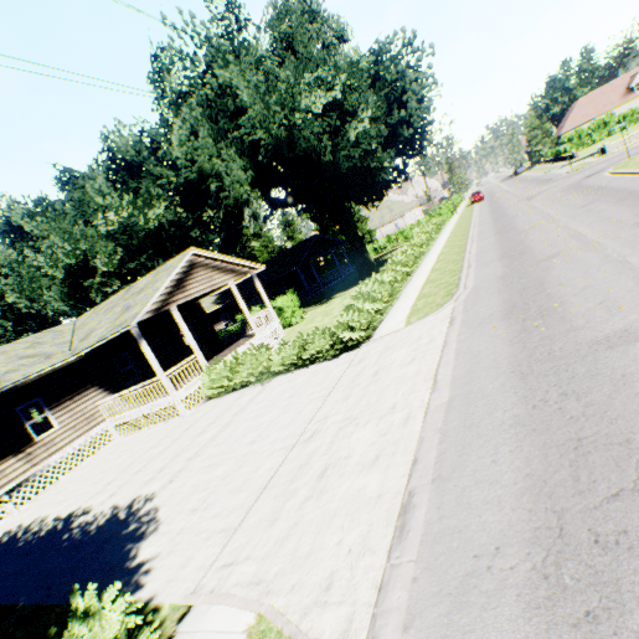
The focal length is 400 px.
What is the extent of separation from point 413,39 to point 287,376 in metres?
23.7

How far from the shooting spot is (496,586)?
378 cm

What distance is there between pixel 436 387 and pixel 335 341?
6807 mm

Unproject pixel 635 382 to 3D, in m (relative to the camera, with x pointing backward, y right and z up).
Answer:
(-5.70, 4.56, -0.92)

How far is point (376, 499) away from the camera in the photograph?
19.2 feet

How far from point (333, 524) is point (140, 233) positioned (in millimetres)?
45483

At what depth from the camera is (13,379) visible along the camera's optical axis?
51.2 feet

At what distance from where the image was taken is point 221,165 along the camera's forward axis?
2749 centimetres

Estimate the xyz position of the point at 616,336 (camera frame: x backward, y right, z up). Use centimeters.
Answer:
(-713, 532, -33)

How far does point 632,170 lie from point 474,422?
78.4 ft

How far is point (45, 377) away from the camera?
1743cm

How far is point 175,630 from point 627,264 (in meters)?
12.2

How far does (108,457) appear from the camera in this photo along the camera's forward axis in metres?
16.7

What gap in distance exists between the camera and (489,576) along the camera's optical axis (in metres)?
3.91

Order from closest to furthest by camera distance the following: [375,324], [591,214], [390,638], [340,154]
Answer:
[390,638] < [375,324] < [591,214] < [340,154]

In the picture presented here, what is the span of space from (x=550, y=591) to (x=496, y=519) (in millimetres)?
1027

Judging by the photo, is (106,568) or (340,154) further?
(340,154)

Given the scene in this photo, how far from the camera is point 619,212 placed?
15420 millimetres

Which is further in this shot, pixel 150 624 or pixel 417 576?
pixel 150 624

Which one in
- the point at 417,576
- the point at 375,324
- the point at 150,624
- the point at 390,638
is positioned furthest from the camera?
the point at 375,324

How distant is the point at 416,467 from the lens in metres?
6.16

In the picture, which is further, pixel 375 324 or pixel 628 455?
pixel 375 324

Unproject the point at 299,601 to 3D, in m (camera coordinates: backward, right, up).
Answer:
(-4.67, -0.24, -3.43)
